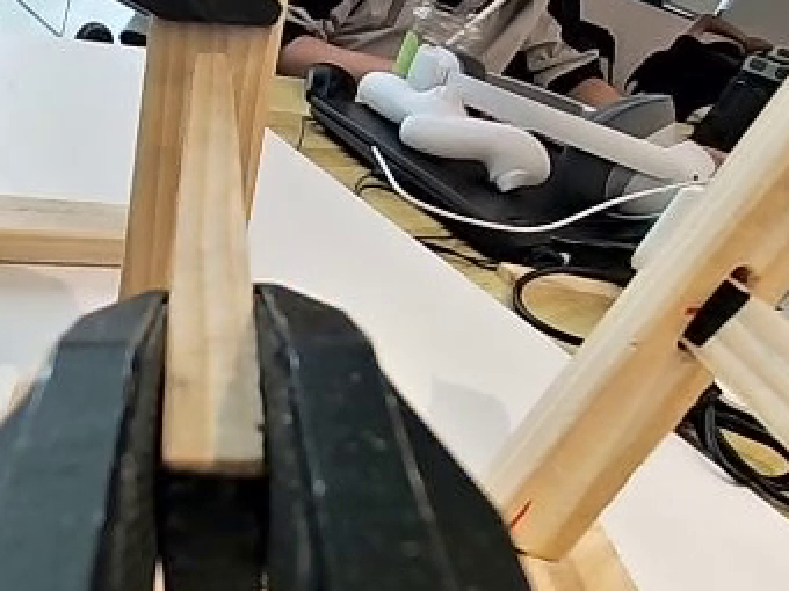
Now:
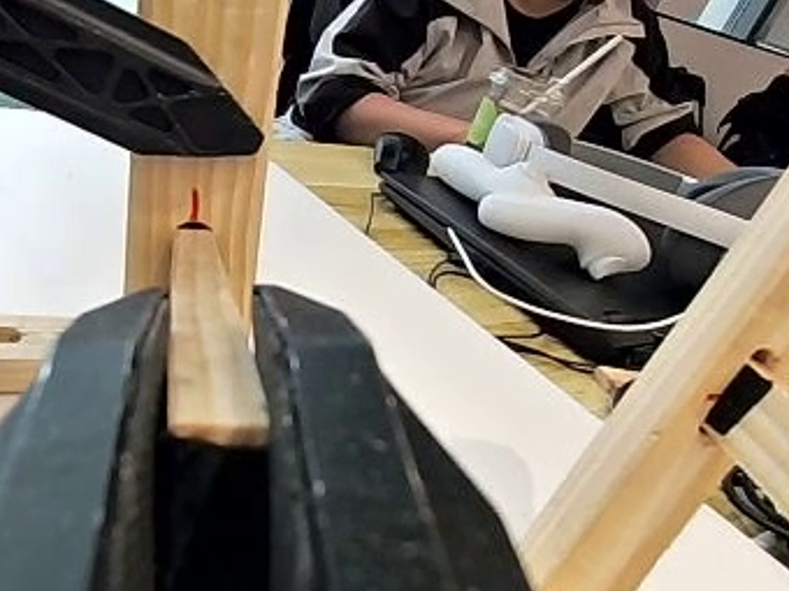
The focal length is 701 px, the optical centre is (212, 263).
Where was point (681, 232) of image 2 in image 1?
[578, 149]
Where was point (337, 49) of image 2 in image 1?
out of view
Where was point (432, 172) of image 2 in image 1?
[360, 99]
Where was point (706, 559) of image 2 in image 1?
hidden
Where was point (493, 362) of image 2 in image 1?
[409, 256]
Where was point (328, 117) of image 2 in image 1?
hidden
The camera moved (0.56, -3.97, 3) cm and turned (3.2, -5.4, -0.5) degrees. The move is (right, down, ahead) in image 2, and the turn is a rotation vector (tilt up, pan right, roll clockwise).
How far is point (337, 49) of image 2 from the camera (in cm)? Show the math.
In image 1: out of view, so can't triangulate
Depth ≈ 111.4 cm
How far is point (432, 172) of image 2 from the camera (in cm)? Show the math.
In image 1: (360, 99)
Lens distortion: small
With the camera's turn undone = (360, 99) rotated by (-3.2, 5.4, 0.5) degrees = (430, 138)
Disparity in y = 138 - 172 = -34 px
Pixels from centre = 138 - 263 = -125 px
Depth = (focal length · move down - pixels from centre · move ahead) / disparity = (701 · (-3.97) - (-125) · 3) / (-34) = (-2782.97 - (-375)) / (-34) = -2407.97 / (-34) = 70.8 cm
